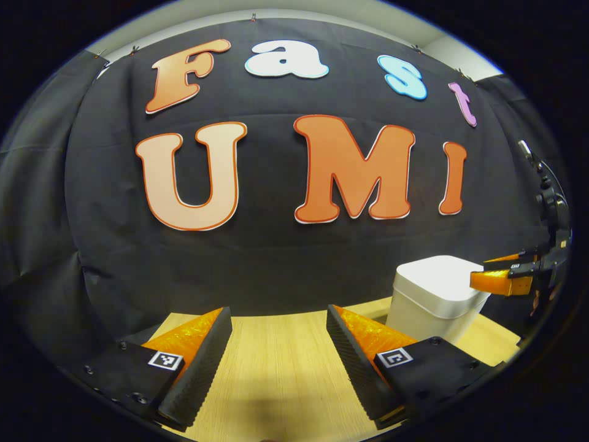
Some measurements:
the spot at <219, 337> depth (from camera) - 101mm
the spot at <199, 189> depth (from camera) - 432mm
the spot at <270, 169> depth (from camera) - 453mm
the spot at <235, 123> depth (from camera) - 408mm
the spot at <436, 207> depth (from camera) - 546mm
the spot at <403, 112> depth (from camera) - 461mm
